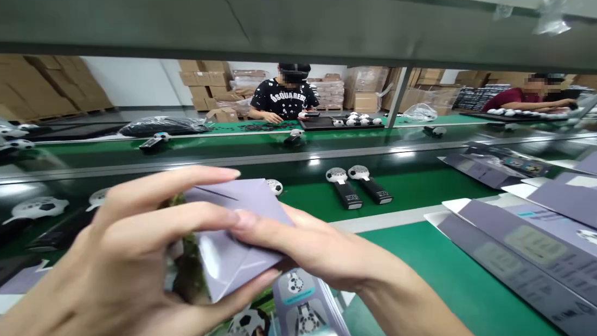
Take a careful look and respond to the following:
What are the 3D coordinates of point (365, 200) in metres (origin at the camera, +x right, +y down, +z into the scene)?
(0.172, 0.109, 0.421)

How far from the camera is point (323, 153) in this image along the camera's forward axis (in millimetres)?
1313

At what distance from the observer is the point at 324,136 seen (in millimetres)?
1205

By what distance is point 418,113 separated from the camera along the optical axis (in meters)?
1.278

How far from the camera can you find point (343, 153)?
1.276 m

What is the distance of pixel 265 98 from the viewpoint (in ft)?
4.014

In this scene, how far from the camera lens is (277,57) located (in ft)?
3.126

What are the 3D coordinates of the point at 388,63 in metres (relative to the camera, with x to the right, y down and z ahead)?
(0.509, -0.784, 0.843)

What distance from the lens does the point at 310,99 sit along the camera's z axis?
135.0cm

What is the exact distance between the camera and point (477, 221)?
27.6 cm

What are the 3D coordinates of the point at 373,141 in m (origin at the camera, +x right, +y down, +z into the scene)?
(0.557, -0.257, 1.174)

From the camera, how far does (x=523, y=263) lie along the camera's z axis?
0.221m

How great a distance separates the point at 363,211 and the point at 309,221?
1.014ft
